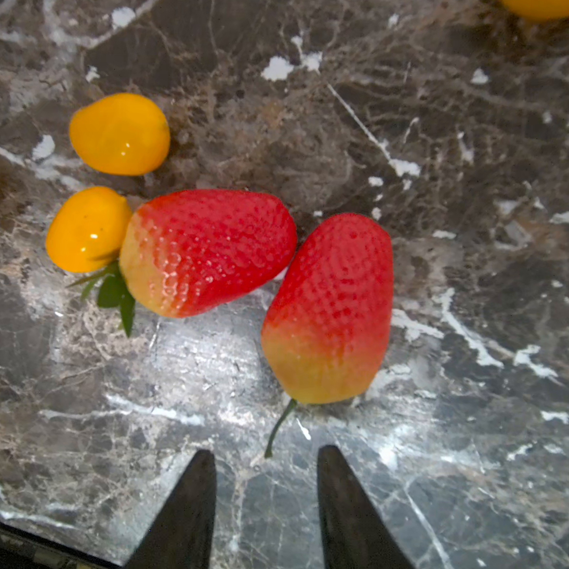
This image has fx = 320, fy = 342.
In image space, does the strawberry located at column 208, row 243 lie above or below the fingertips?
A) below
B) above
B
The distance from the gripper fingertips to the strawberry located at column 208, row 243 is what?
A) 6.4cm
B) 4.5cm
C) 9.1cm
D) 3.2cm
A
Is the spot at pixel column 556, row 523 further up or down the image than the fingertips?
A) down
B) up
A
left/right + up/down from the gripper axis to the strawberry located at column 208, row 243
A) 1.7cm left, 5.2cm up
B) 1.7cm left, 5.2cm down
A
